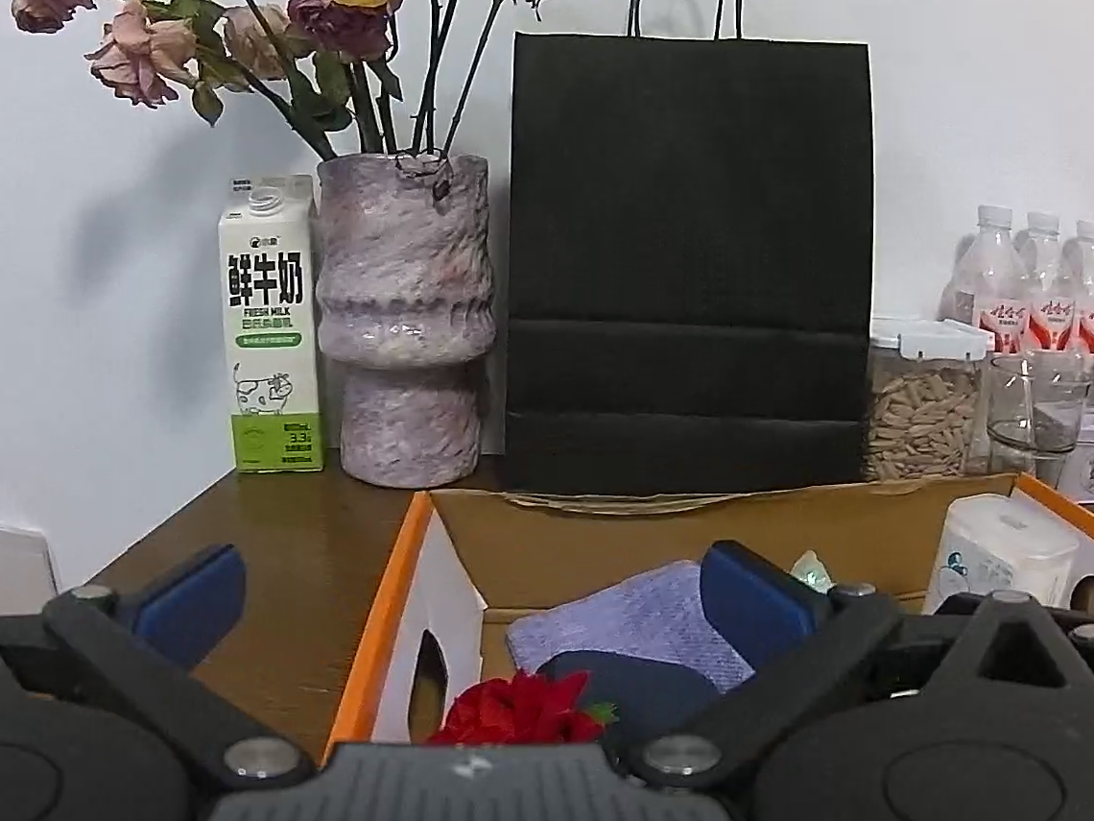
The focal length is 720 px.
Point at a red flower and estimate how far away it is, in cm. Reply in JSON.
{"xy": [525, 710], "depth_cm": 18.6}
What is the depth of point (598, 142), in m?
0.46
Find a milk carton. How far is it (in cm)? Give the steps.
Pixel: (264, 229)
Opposite edges: (264, 179), (276, 471)
Size in the image = sqrt((276 - 264)**2 + (471 - 179)**2) = 292 px
True size ~ 23.2 cm
Distance = focal length * true size / size in the image = 720 * 23.2 / 292 = 57.2 cm
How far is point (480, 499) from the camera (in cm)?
33.3
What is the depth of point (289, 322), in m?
0.54
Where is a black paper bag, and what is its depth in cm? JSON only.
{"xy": [690, 185], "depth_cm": 45.6}
